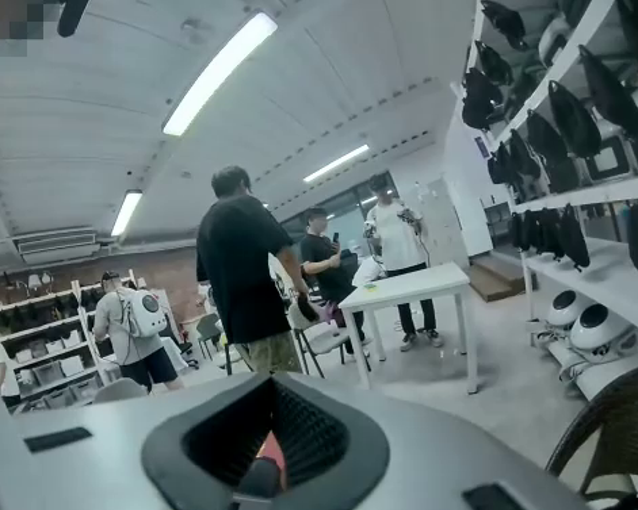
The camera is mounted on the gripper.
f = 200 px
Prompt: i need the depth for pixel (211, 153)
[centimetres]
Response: Around 235.4 cm.

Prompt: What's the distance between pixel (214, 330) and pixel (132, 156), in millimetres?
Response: Around 2910 mm.

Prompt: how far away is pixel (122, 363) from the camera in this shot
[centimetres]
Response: Around 110.9 cm.

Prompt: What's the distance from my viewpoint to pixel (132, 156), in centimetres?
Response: Around 160.6 cm.

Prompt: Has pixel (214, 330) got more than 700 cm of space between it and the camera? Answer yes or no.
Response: No.

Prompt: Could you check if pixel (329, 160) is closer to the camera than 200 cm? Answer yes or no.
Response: No.

